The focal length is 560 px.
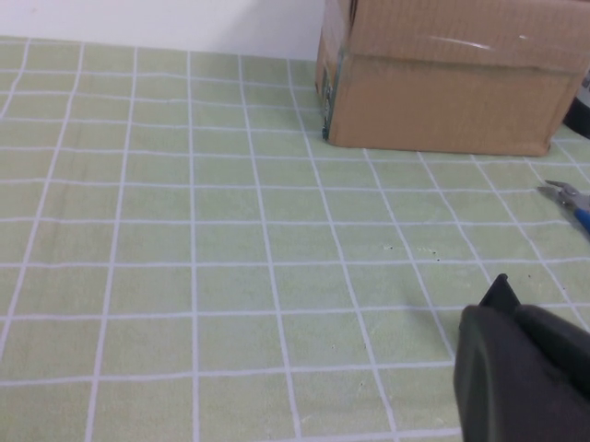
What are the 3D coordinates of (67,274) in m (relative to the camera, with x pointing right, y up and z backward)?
(-0.136, -0.025, -0.341)

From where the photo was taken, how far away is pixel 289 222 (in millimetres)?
400

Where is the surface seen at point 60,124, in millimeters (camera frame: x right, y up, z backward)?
(-187, 88, -456)

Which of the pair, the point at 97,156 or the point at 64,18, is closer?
the point at 97,156

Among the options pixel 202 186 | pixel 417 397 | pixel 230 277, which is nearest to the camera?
pixel 417 397

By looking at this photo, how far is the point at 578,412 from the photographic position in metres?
0.071

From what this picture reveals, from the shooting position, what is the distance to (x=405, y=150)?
485 millimetres

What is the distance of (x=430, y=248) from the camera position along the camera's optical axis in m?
0.397

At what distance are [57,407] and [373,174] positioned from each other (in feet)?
0.944

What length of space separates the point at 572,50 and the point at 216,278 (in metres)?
0.315

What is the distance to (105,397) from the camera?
28.4 cm

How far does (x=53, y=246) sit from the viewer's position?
0.356 meters

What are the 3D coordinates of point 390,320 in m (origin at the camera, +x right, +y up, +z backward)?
(0.060, -0.054, -0.342)

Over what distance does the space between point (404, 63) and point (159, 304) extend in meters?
0.254

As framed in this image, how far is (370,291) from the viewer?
0.359m

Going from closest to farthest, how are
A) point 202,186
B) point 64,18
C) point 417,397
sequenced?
point 417,397 → point 202,186 → point 64,18

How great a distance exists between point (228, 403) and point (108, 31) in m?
0.416

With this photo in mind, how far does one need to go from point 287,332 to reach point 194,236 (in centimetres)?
9.9

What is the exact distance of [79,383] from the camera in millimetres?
288

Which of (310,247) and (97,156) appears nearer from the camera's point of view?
(310,247)

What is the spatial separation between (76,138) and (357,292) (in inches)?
10.04

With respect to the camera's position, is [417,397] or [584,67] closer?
[417,397]

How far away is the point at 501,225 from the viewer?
425mm
